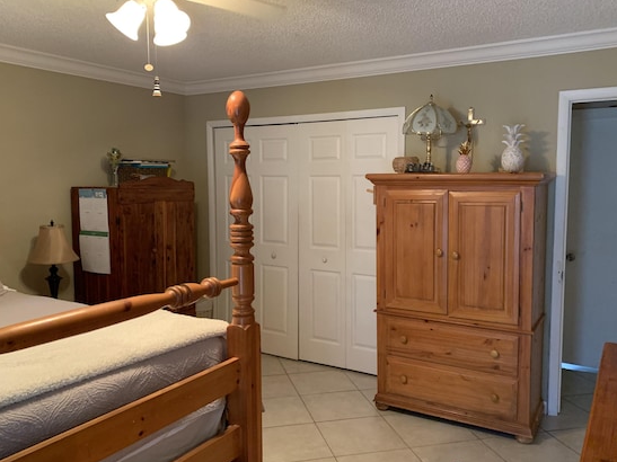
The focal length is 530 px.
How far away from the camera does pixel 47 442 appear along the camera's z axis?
1226 millimetres

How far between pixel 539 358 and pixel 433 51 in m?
2.03

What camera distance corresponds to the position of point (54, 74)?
352cm

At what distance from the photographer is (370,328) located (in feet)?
13.0

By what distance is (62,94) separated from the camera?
11.8 feet

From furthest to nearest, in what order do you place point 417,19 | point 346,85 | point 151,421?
point 346,85, point 417,19, point 151,421

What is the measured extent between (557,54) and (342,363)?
2581 millimetres

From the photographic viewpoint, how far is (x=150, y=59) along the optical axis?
3518mm

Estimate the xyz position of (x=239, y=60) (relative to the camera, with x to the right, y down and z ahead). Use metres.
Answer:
(-0.47, -1.15, 3.58)

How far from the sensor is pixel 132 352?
154cm

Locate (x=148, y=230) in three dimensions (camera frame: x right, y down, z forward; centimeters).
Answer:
(-113, 0, 374)

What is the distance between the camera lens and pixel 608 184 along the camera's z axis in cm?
387

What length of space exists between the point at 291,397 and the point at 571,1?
2.81 meters

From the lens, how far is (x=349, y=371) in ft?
13.4

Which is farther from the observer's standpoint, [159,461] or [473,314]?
[473,314]

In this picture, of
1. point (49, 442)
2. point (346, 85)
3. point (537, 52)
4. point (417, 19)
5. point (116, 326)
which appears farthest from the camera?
point (346, 85)

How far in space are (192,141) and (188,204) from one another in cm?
77

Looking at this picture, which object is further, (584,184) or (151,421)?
(584,184)

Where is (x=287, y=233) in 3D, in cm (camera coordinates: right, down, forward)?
(-17, 2, 424)

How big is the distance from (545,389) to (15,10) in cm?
365

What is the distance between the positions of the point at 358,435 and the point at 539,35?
2526 millimetres

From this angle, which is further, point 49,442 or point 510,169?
point 510,169

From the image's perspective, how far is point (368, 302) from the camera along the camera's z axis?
3.94 meters
